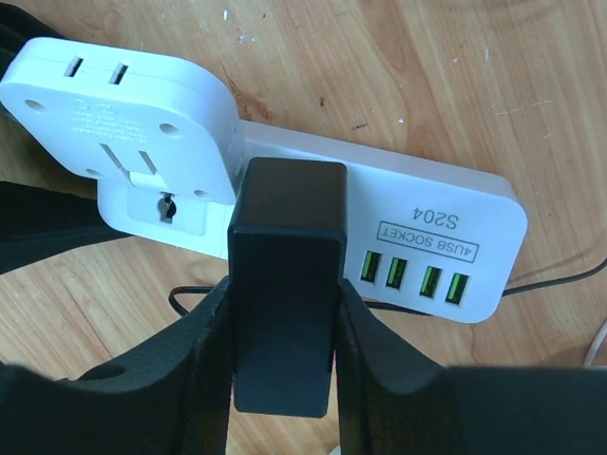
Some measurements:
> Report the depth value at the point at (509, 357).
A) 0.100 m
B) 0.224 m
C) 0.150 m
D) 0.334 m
B)
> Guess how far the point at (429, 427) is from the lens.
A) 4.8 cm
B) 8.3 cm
A)
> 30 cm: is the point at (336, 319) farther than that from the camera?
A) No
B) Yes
A)
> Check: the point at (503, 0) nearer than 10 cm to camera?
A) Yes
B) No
B)
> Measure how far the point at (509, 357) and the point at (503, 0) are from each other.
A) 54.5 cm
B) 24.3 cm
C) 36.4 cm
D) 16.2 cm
D)
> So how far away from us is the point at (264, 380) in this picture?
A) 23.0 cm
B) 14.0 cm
B)
